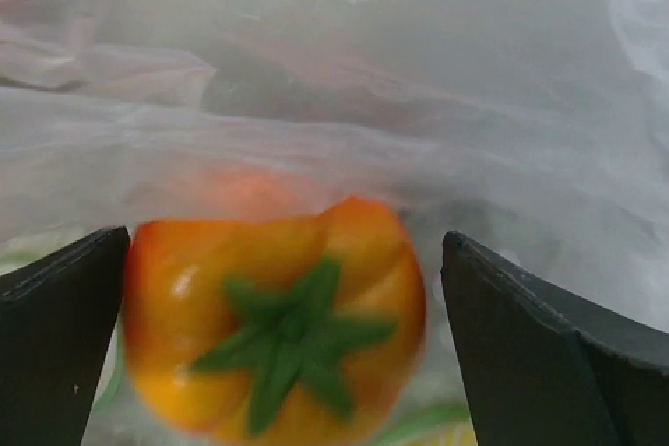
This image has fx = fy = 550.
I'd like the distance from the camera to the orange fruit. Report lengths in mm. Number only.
127
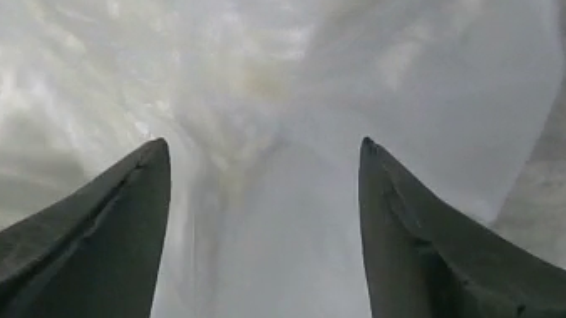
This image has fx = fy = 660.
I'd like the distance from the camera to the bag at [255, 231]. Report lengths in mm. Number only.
249
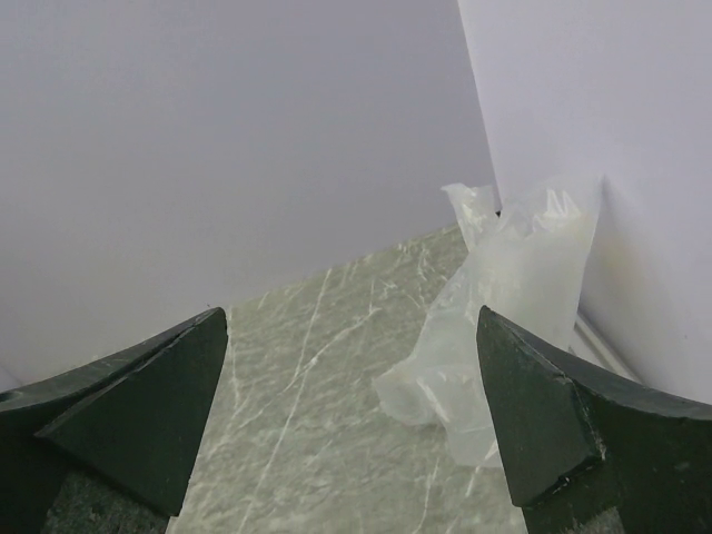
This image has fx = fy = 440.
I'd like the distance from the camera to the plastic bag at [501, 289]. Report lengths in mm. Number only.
429
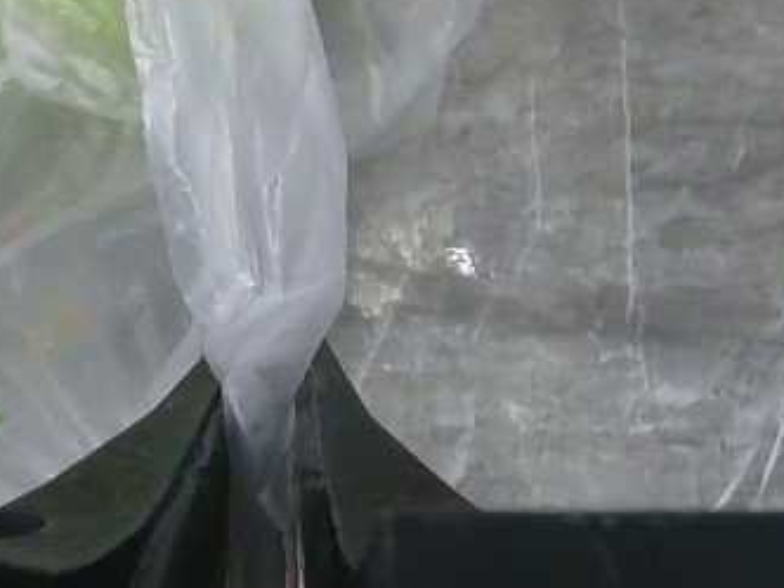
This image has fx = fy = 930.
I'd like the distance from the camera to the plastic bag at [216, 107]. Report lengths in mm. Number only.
146
